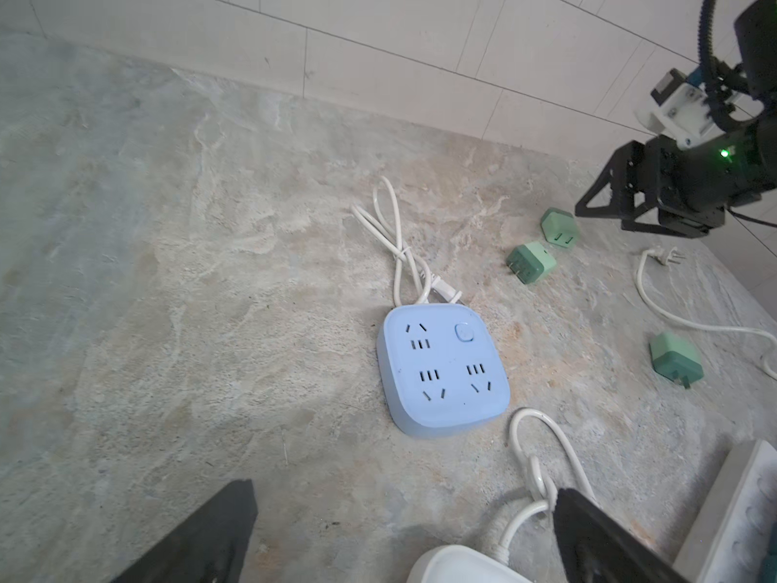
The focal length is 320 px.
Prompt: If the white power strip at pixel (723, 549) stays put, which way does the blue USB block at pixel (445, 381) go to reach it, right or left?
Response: Right.

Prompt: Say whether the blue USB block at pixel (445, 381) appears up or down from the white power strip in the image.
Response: Up.

